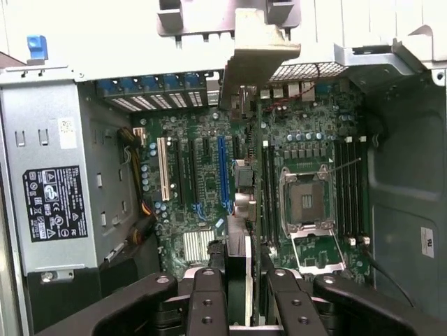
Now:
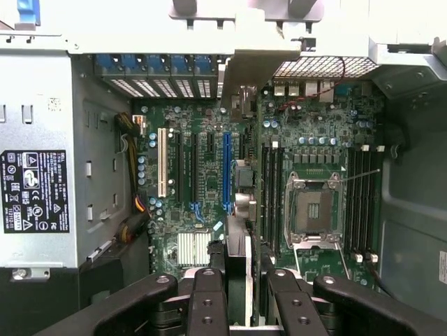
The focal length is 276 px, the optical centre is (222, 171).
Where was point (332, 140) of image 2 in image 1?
[317, 135]
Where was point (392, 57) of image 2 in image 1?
[357, 58]
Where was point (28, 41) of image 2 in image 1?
[39, 74]
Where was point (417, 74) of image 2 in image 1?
[383, 71]
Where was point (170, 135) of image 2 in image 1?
[168, 143]
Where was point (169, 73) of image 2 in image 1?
[163, 89]
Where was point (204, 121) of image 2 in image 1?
[198, 128]
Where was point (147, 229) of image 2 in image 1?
[154, 231]
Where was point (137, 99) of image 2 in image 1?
[136, 113]
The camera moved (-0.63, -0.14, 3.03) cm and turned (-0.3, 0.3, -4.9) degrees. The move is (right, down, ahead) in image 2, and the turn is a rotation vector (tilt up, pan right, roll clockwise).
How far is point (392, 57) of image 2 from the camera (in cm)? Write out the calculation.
Same point in image 1: (357, 58)
Lens distortion: small
With the camera's turn undone = (357, 58) rotated by (0.3, -0.3, 4.9) degrees = (365, 68)
Disparity in x = 365 − 392 = -27 px
Pixels from centre = 365 − 222 = 143 px
Depth = (focal length × move right − pixels from centre × move ahead) / disparity = (276 × (-0.63) − 143 × 3.03) / (-27) = (-173.88 − 433.29) / (-27) = -607.17 / (-27) = 22.5 cm
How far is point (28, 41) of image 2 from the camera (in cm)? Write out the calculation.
Same point in image 1: (39, 74)
Lens distortion: small
With the camera's turn undone = (39, 74) rotated by (0.3, -0.3, 4.9) degrees = (46, 57)
Disparity in x = 46 − 28 = 18 px
Pixels from centre = 46 − 222 = -176 px
Depth = (focal length × move right − pixels from centre × move ahead) / disparity = (276 × (-0.63) − (-176) × 3.03) / 18 = (-173.88 − (-533.28)) / 18 = 359.4 / 18 = 20.0 cm
